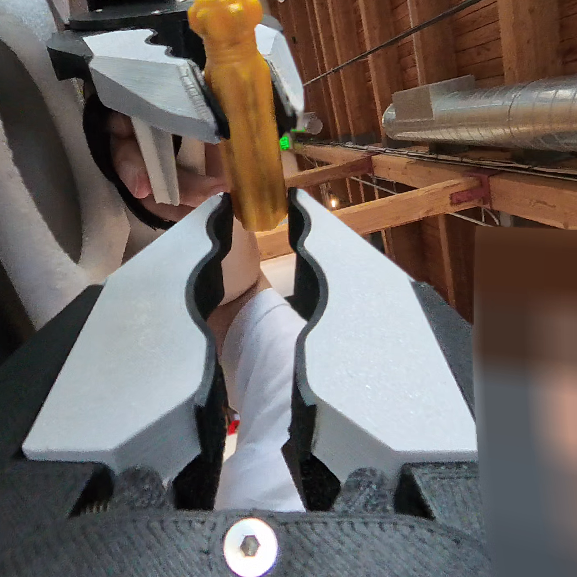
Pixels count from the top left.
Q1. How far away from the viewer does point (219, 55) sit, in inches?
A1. 4

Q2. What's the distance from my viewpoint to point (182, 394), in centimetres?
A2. 7

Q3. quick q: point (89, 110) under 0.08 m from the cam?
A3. no

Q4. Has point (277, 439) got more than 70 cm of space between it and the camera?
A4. no

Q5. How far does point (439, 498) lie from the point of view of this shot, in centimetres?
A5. 6

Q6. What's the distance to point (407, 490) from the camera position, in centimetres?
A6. 7

